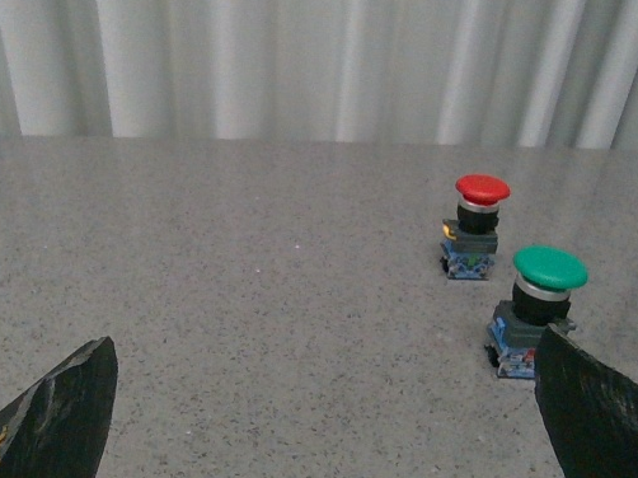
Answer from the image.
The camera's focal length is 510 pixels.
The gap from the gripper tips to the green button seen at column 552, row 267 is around 22.8 centimeters.
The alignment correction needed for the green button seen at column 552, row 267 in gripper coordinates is 14.5 centimeters to the right and 8.4 centimeters down.
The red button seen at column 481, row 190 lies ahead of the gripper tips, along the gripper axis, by 25.2 centimeters.
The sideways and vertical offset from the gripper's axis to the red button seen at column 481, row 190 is 14.0 centimeters to the right and 8.1 centimeters down.
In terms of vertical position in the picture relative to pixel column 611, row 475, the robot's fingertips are further up.
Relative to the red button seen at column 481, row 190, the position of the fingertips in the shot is lower.
